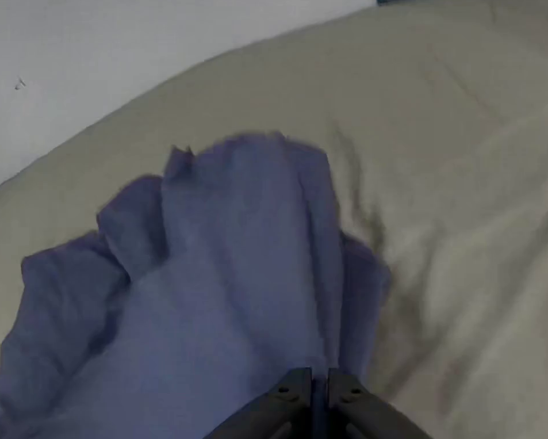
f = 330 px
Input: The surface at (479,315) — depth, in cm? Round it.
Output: Around 17 cm
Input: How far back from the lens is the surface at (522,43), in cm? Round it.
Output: Around 36 cm
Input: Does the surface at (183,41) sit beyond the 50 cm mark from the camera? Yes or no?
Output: Yes
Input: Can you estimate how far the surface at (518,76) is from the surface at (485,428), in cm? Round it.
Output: Around 41 cm
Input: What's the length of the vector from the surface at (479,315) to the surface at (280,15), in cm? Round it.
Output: Around 98 cm
